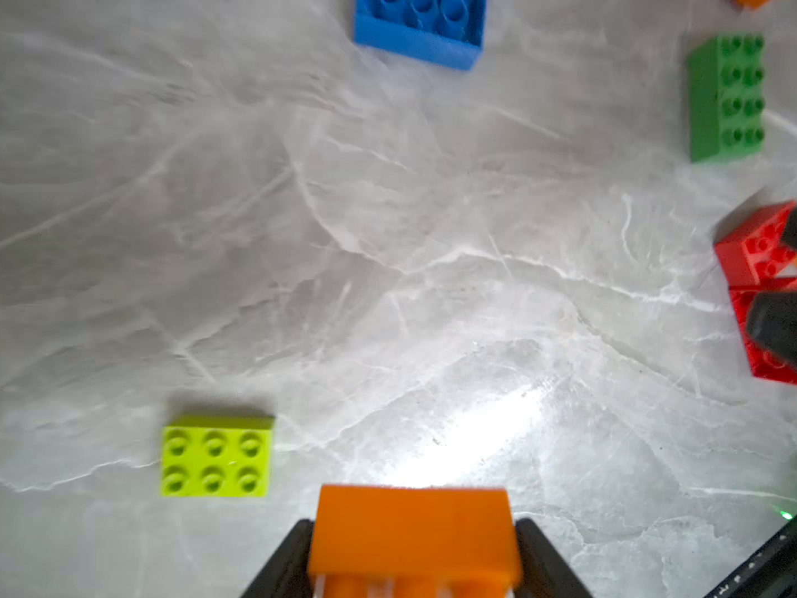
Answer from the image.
Prompt: If the orange lego brick @ (414, 553) and the lime brick @ (217, 451) swapped places, which way would the lime brick @ (217, 451) have to move across the image, left or right?
Response: right

Prompt: Would shifting the gripper to the left, as the camera sees it, shrink its sideways misalignment with the lime brick @ (217, 451)?
Response: yes

